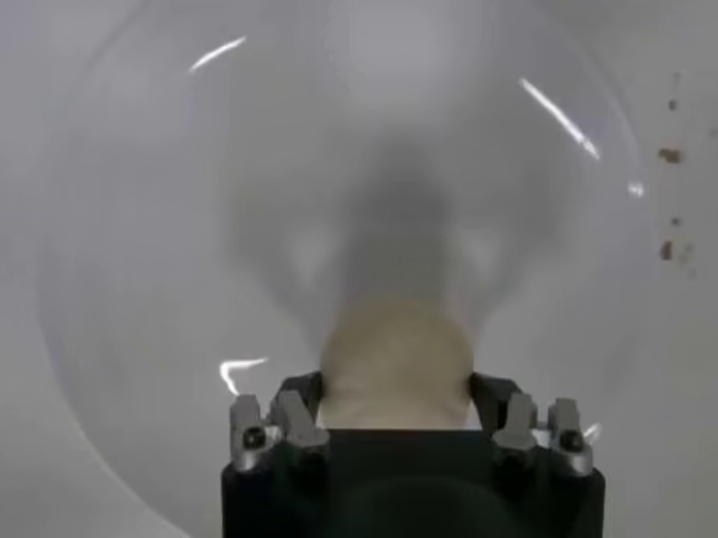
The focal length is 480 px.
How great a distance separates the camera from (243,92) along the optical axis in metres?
0.242

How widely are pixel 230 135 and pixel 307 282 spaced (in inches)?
3.34

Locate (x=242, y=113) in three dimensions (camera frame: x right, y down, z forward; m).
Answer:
(-0.059, -0.079, 0.243)

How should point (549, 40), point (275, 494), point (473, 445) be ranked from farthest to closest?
point (549, 40) → point (473, 445) → point (275, 494)

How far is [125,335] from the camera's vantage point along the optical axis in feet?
0.801

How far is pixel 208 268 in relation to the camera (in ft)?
0.819

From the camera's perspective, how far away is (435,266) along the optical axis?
0.262 metres

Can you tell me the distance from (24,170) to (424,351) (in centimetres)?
22.4

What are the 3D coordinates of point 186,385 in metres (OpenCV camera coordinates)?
(-0.089, 0.060, 0.250)

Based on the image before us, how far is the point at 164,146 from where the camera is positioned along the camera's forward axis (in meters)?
0.241

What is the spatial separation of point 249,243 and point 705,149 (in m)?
0.266

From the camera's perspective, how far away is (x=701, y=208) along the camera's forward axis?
27.2 centimetres

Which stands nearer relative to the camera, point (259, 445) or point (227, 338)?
point (259, 445)

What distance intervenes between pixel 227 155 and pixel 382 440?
16.2 cm

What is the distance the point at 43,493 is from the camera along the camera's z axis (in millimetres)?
257

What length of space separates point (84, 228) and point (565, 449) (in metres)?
0.232

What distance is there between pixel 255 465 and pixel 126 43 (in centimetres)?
20.2

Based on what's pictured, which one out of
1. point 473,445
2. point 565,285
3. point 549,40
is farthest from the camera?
point 565,285

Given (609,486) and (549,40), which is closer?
(549,40)

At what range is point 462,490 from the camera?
5.20 inches

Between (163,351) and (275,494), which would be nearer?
(275,494)

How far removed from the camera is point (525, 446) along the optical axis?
148mm

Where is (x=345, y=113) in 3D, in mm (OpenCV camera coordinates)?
(-7, -81, 249)
